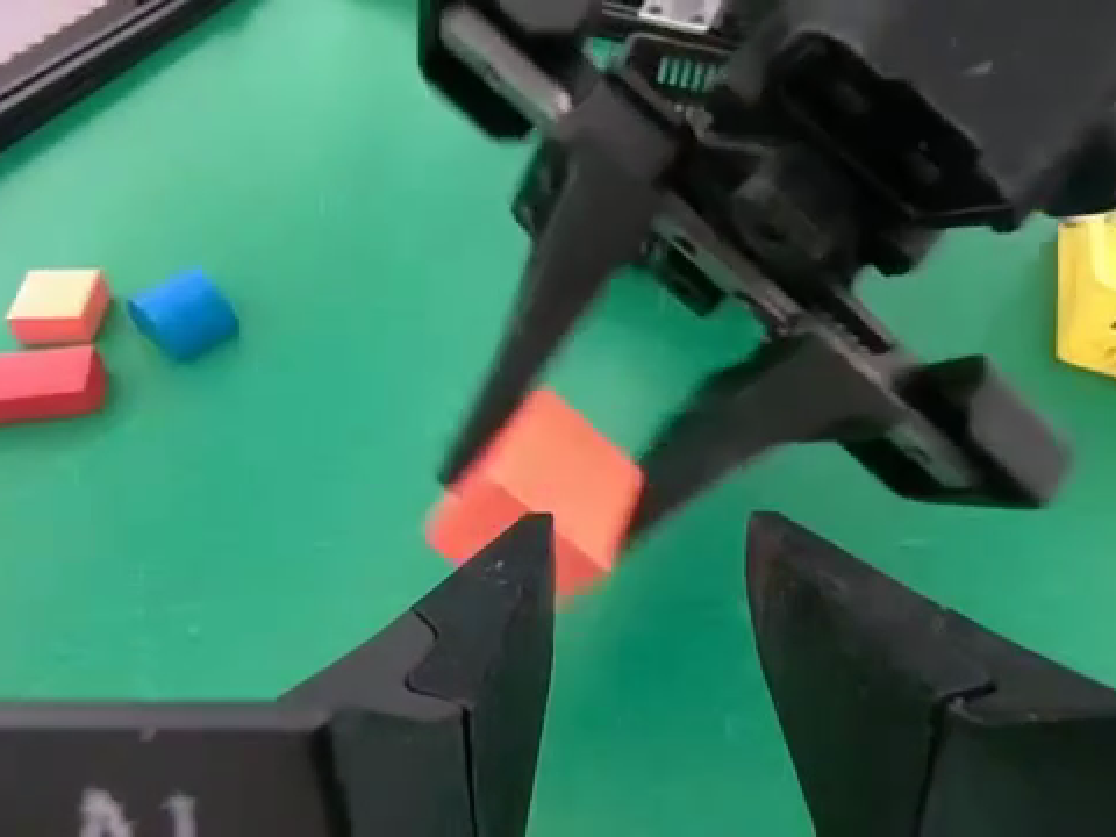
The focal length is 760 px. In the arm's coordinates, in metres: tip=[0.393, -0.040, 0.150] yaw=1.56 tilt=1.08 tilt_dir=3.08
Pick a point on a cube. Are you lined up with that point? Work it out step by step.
Cube: pixel (538, 494)
Going straight down, the gripper lands at: (561, 828)
Error right in the picture ≈ -0.015 m
Error up in the picture ≈ 0.027 m
Picture right, in the arm's axes = (cos(yaw), sin(yaw)) = (cos(1.56), sin(1.56)) = (0.011, 1.000)
Picture up, in the arm's axes = (-sin(yaw), cos(yaw)) = (-1.000, 0.011)
Move = error right * picture right + error up * picture up = -0.015 * (0.011, 1.000) + 0.027 * (-1.000, 0.011) = (-0.027, -0.015) m
New position = tip + move = (0.393, -0.040) + (-0.027, -0.015) = (0.366, -0.055) m
Length of the move = sqrt((-0.027)^2 + (-0.015)^2) = 0.031 m
Lined up (within 0.02 m)? 0.031 >= 0.02, so no
